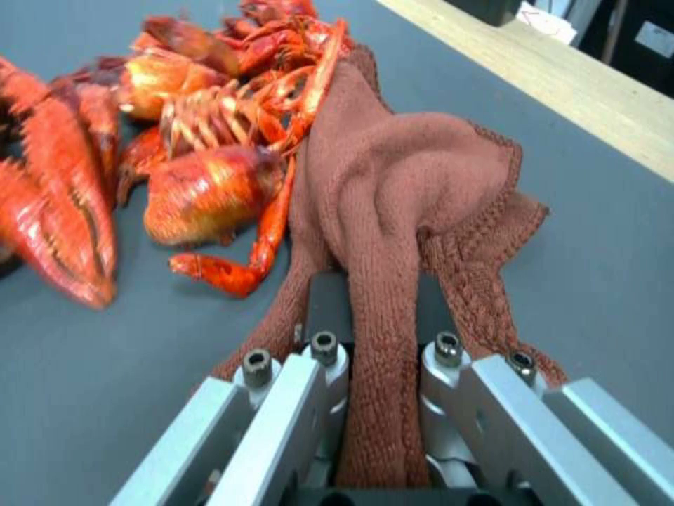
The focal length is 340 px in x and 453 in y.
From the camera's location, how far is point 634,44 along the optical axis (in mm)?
1799

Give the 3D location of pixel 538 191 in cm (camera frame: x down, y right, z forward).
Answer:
(-3.1, 13.4, 22.6)

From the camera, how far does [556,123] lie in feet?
0.972

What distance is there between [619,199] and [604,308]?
0.352 feet

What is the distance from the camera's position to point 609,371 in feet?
0.501

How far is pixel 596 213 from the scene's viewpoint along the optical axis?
0.738ft

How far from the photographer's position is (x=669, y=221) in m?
0.240

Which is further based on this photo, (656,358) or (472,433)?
(656,358)

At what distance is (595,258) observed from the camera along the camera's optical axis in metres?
0.198

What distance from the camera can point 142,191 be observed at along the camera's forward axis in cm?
17.4

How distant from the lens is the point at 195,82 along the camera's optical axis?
18.7 centimetres

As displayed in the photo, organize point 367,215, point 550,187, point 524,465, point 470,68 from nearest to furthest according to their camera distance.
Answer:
point 524,465
point 367,215
point 550,187
point 470,68

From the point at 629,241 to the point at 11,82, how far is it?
356 mm

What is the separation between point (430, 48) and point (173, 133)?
0.862ft

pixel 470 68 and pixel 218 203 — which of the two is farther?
pixel 470 68

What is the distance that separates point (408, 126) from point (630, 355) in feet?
0.437

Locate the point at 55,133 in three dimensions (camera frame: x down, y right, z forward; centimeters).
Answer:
(-4.0, -12.3, 14.8)

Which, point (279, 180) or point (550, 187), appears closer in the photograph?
point (279, 180)

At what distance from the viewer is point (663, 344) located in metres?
0.167

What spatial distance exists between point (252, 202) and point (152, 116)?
7.2cm

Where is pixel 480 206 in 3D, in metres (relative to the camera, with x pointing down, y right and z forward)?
(-0.017, 0.067, 0.159)

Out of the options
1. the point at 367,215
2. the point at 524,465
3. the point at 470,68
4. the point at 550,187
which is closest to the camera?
the point at 524,465

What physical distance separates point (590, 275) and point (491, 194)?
77 mm
